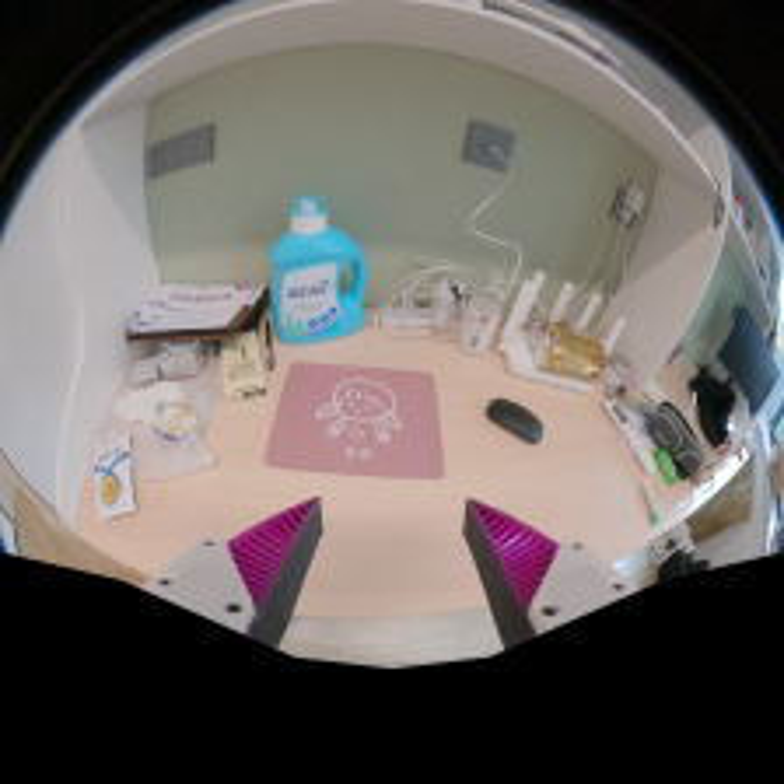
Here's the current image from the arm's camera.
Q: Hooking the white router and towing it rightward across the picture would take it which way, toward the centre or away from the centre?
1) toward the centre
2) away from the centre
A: 2) away from the centre
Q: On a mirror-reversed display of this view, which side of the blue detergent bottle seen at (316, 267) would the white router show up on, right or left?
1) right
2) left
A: 2) left
